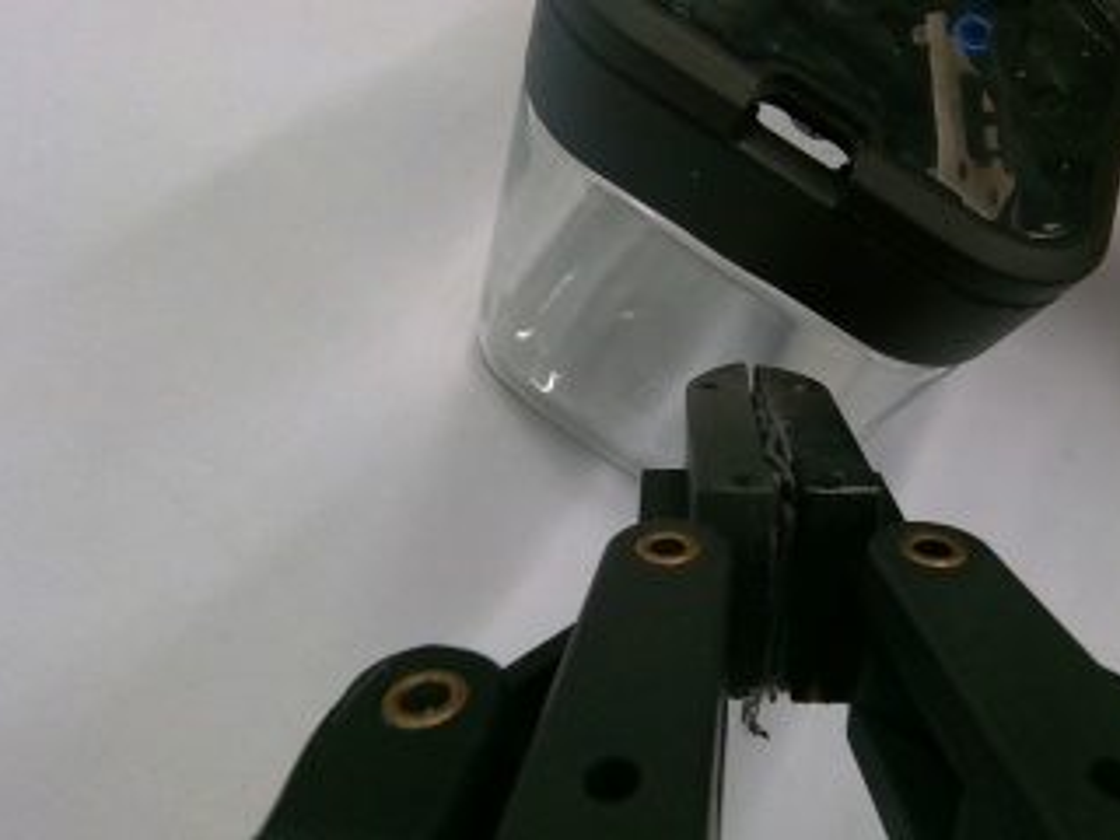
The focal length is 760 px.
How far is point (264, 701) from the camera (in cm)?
11.3
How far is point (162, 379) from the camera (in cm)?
13.0
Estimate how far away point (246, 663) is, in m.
0.115
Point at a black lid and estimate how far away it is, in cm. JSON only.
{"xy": [925, 243], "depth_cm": 8.0}
